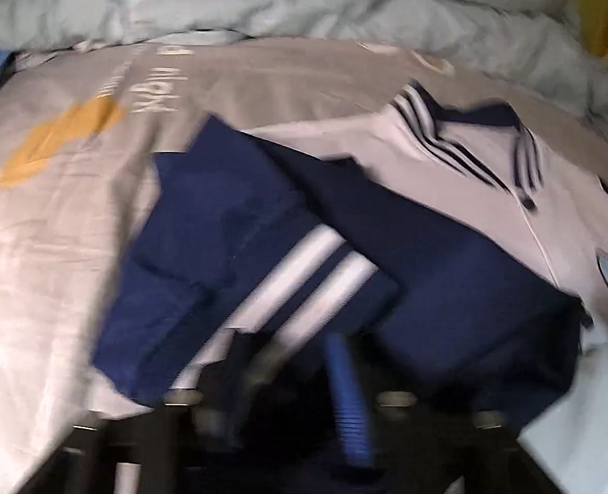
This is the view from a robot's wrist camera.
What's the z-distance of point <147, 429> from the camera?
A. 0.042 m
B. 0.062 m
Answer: B. 0.062 m
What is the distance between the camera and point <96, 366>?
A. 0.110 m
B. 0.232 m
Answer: A. 0.110 m
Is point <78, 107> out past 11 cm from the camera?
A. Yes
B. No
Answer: A. Yes
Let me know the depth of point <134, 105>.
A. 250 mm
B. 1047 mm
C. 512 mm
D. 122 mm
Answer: A. 250 mm
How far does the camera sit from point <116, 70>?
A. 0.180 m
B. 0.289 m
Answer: B. 0.289 m
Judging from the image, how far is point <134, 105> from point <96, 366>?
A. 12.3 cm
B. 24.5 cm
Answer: B. 24.5 cm
